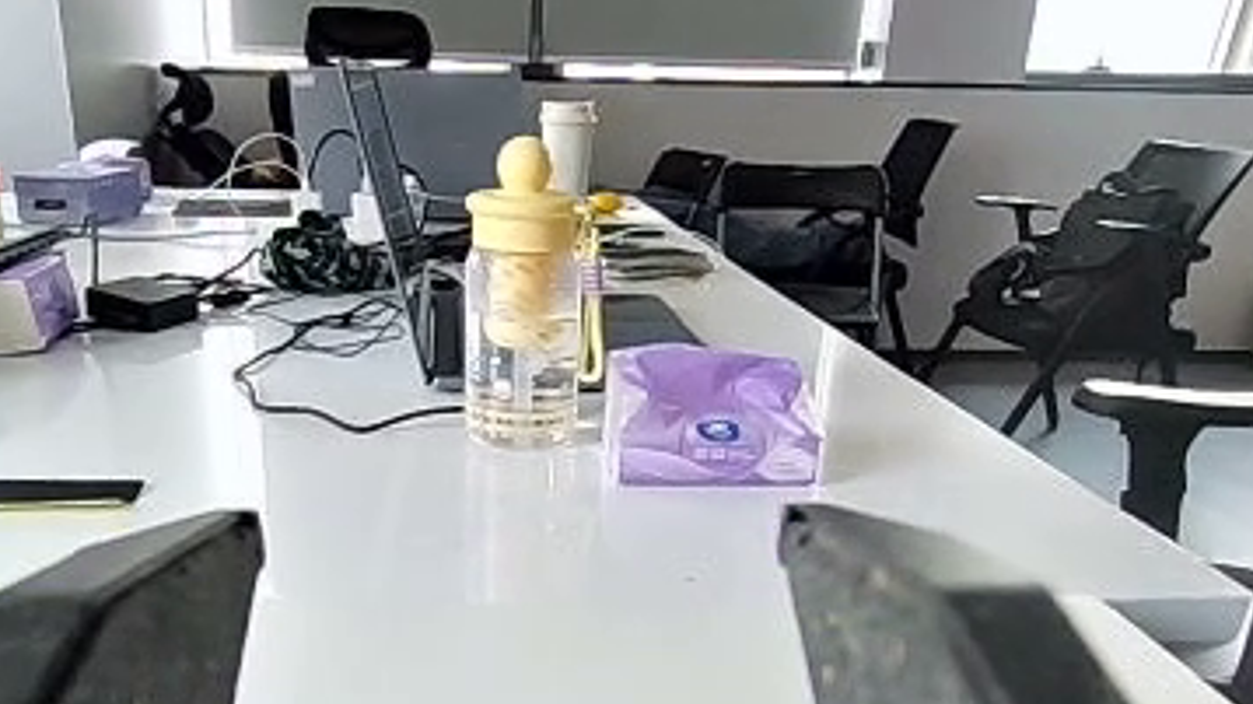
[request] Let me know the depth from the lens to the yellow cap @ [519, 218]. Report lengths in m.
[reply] Roughly 0.623 metres from the viewpoint.
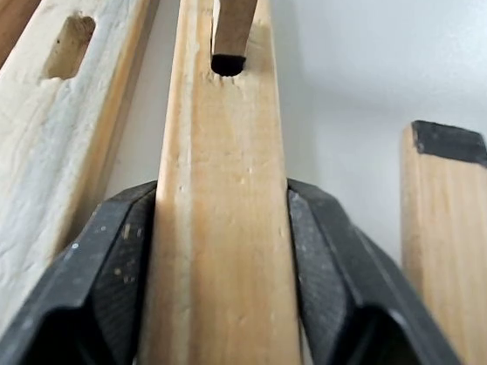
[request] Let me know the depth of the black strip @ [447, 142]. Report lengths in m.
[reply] Roughly 0.101 metres from the viewpoint.
